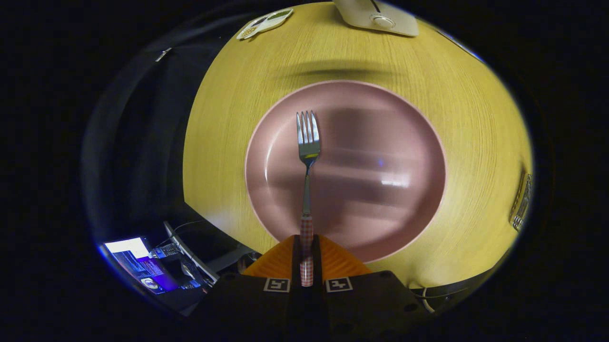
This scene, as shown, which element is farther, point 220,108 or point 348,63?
point 220,108

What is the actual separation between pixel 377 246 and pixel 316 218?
80mm

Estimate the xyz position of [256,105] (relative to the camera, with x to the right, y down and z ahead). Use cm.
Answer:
(-8.0, -12.8, 20.8)

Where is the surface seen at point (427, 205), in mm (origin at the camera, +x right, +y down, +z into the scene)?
(118, 33, 119)

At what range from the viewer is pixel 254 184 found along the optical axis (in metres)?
0.180

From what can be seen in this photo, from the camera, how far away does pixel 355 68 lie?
0.145 m

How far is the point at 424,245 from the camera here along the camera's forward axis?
0.129 m

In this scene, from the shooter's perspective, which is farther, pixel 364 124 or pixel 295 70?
pixel 295 70

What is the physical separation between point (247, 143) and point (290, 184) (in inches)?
4.14

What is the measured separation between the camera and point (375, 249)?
0.461ft

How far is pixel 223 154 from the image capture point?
0.245m

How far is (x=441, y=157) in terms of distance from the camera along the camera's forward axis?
0.103m

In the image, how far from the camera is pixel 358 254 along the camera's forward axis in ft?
0.481

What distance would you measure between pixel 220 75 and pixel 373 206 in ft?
1.435

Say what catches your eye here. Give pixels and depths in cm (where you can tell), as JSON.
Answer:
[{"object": "wire cutlery holder", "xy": [521, 202]}, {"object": "pink plate", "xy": [380, 142], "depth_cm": 14.1}, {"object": "lit screen", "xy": [138, 261]}, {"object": "round yellow wooden table", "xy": [466, 109]}, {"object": "fork", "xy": [308, 156], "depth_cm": 16.8}]

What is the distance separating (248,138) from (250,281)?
0.701 ft

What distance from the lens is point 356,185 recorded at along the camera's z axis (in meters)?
0.156

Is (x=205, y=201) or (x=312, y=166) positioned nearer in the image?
(x=312, y=166)
